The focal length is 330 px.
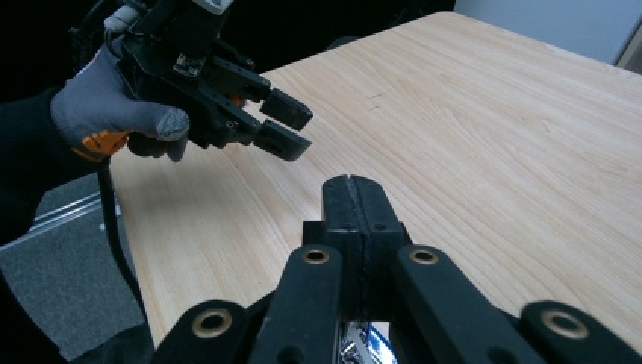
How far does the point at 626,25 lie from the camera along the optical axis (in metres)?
1.069

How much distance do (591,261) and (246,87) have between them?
0.970 ft

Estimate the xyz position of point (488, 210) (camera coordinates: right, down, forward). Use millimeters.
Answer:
(144, 24, 282)

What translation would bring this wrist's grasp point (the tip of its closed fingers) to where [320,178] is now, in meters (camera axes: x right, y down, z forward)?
(-0.009, -0.010, 0.211)

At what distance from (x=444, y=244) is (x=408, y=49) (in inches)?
13.74

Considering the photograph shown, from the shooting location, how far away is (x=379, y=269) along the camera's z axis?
7.9cm

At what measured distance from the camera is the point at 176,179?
1.106 feet

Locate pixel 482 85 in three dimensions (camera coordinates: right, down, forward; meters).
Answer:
(0.205, -0.121, 0.415)

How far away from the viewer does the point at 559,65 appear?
0.434 meters

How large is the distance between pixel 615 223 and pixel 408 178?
166mm

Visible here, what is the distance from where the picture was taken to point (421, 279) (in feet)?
0.206

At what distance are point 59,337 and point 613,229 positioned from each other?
116.8 cm

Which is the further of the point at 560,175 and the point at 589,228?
the point at 560,175

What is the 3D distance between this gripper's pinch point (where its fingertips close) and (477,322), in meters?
0.064

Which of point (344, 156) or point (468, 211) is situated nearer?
point (468, 211)

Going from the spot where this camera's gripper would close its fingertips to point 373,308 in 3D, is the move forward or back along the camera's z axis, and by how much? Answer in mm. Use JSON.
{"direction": "back", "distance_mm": 33}

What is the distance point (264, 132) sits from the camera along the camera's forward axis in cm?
24.2

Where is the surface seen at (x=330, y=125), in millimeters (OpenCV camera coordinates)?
(12, -65, 381)

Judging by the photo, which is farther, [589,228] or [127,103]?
[589,228]

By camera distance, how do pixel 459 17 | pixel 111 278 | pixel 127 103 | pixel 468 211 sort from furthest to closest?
pixel 111 278 → pixel 459 17 → pixel 468 211 → pixel 127 103

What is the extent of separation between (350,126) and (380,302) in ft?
1.025

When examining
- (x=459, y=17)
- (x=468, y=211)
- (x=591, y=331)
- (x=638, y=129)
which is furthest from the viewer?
(x=459, y=17)

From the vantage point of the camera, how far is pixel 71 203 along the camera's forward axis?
120.3 cm

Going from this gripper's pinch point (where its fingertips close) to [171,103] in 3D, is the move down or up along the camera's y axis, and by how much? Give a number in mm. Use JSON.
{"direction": "up", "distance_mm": 56}

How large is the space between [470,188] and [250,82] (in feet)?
0.701

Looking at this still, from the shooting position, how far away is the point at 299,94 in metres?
0.434

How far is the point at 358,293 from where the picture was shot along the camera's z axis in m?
0.079
